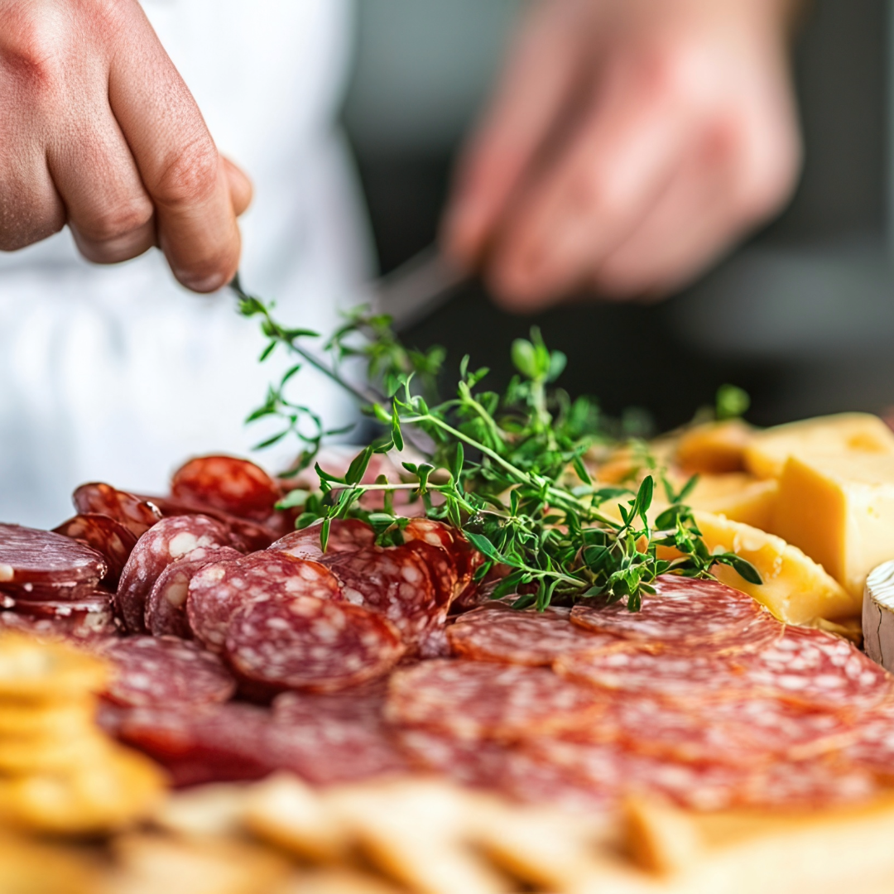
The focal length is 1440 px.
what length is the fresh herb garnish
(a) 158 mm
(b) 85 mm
(a)
